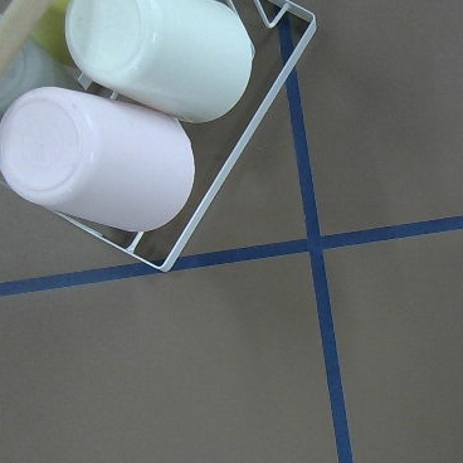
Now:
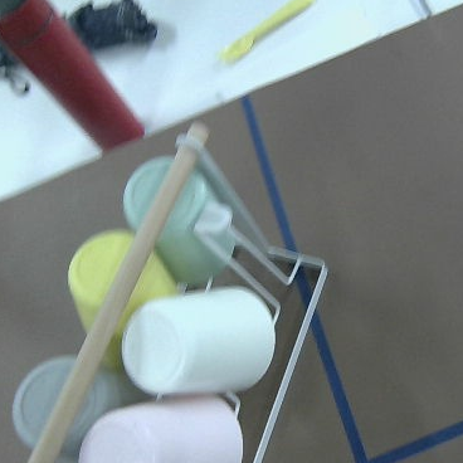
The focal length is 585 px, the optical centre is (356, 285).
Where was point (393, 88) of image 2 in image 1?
out of view
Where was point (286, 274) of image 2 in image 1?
[268, 17]
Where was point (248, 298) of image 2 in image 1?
[230, 15]
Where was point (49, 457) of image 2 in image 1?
out of view
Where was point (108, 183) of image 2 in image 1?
out of view
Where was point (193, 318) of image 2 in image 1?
[162, 2]
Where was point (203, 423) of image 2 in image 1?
[153, 136]
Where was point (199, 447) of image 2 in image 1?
[145, 160]
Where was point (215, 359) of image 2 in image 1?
[180, 63]
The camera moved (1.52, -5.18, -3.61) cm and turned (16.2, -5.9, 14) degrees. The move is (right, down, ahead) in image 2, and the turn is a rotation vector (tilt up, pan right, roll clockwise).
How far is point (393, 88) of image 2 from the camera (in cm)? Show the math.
Same point in image 1: out of view, so can't triangulate
Estimated depth ≈ 59.9 cm
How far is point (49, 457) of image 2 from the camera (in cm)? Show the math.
Same point in image 1: out of view, so can't triangulate
Estimated depth ≈ 33.1 cm
